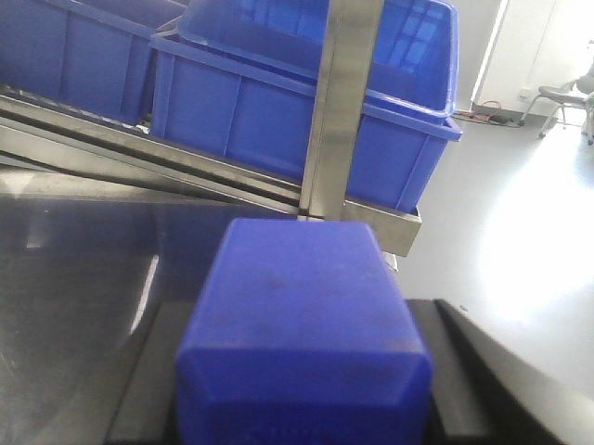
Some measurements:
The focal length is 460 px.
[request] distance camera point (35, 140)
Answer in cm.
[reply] 67.7 cm.
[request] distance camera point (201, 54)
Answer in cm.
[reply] 66.1 cm.
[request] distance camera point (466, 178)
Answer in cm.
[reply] 287.2 cm.
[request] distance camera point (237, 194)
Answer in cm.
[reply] 70.5 cm.
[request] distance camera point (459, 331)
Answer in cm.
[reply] 9.6 cm.
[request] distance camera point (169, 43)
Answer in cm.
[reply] 65.8 cm.
